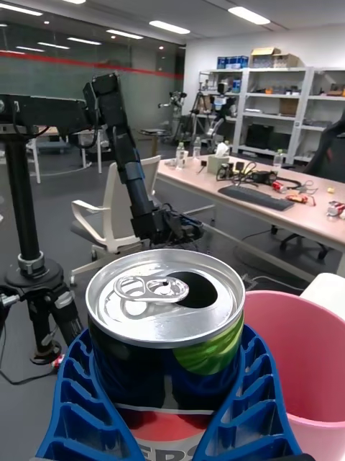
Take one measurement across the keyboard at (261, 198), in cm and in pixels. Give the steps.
Actual size ≈ 43.1 cm
Opposite edges: (221, 188), (290, 206)
Apparent size = √((290 − 221)² + (206 − 188)²) = 71 px
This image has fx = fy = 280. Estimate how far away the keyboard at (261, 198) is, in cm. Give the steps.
Depth = focal length × actual size / apparent size = 280 × 43.1 / 71 = 170.0 cm
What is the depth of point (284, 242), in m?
2.735
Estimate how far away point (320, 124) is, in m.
5.986
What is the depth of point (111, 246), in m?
1.794
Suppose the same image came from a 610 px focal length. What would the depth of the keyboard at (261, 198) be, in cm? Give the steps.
Depth = focal length × actual size / apparent size = 610 × 43.1 / 71 = 370.3 cm
